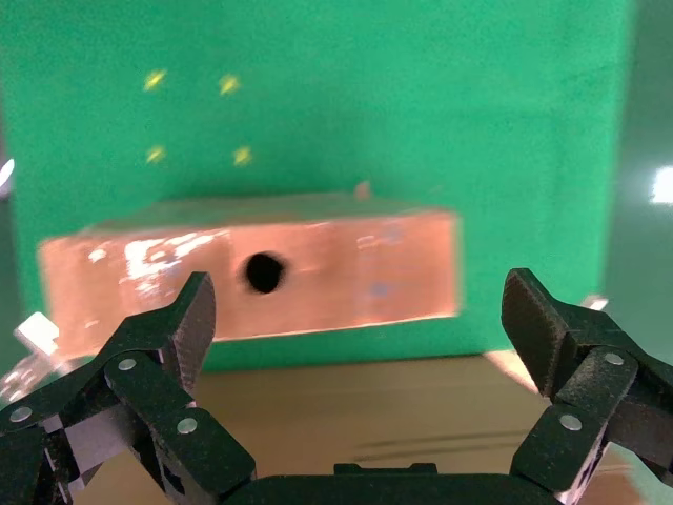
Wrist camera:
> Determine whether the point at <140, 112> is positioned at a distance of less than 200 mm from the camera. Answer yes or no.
no
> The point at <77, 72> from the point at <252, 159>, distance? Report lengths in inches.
4.5 in
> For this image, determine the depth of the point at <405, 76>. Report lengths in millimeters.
290 mm
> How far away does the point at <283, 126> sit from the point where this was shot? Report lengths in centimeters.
28.7 cm
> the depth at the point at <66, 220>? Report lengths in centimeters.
28.3 cm
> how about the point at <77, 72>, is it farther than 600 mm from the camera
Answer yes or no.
no
